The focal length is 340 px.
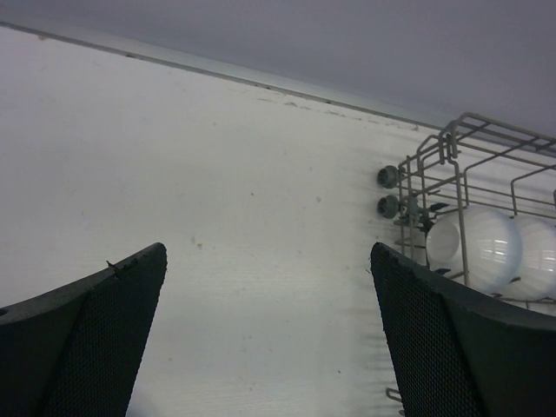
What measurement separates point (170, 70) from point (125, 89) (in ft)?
0.216

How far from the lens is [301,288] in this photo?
1.487 ft

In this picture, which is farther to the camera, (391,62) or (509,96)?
(509,96)

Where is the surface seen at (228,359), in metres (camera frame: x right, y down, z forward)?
(-0.066, 0.177, 0.402)

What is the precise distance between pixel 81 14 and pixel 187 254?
32.4 cm

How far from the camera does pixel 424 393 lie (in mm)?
94

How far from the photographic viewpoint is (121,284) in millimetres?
107

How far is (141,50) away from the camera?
452 mm

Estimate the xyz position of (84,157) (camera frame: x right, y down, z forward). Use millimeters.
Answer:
(-237, -64, 400)

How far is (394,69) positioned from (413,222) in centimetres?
21.0

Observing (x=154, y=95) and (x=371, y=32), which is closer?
(x=371, y=32)

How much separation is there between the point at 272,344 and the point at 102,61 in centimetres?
42.3

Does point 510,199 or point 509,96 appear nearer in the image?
point 509,96

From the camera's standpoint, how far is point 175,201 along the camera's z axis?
0.424 m

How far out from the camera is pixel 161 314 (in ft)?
1.277

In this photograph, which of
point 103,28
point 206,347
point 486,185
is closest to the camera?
point 206,347

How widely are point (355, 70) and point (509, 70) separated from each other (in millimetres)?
202

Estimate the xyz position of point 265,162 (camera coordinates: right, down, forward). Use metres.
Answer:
(-0.026, -0.068, 0.478)

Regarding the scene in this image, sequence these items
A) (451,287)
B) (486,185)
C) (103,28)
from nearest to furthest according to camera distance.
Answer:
1. (451,287)
2. (103,28)
3. (486,185)

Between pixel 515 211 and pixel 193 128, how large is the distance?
0.561 metres

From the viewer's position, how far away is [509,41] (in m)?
0.398

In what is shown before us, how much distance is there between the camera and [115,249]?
0.389m

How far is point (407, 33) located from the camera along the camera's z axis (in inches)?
15.68
